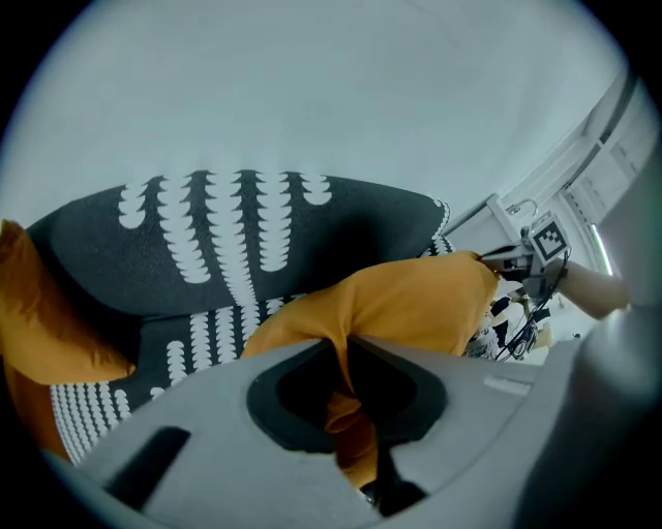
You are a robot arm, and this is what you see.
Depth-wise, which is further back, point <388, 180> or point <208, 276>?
Point <388, 180>.
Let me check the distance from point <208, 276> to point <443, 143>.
~53.9 centimetres.
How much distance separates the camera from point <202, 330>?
~29.2 centimetres.
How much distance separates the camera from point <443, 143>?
~24.8 centimetres.
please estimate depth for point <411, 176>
~32.4 centimetres.
